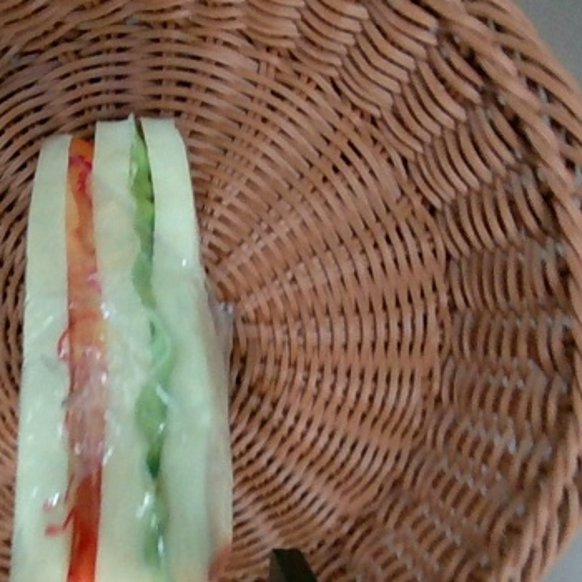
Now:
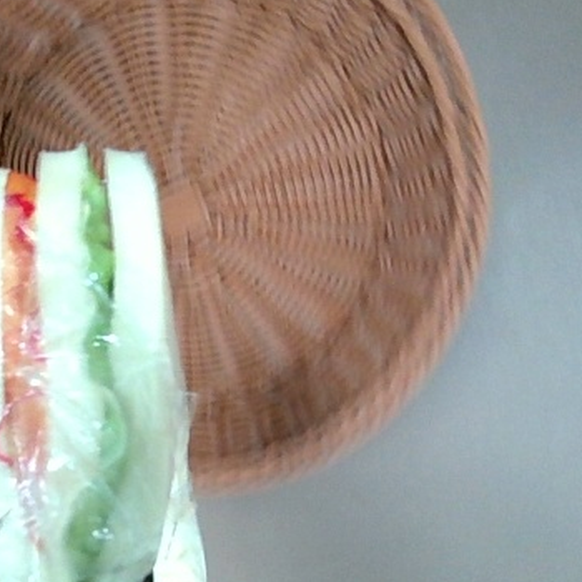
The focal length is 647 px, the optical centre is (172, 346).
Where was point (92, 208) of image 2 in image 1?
moved
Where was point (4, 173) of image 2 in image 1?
moved
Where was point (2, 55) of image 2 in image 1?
out of view
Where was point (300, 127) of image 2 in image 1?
[331, 235]
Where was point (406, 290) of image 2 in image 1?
[470, 492]
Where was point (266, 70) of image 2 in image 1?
[290, 149]
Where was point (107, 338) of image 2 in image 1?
moved
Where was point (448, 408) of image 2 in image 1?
out of view
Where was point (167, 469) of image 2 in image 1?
moved
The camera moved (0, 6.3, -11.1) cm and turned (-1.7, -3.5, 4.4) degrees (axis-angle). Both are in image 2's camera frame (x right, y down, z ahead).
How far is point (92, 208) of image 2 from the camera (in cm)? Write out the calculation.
Same point in image 1: it moved, so can't triangulate
Depth by eye ~ 14.1 cm
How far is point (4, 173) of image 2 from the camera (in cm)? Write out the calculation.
Same point in image 1: it moved, so can't triangulate
Depth by eye ~ 14.3 cm
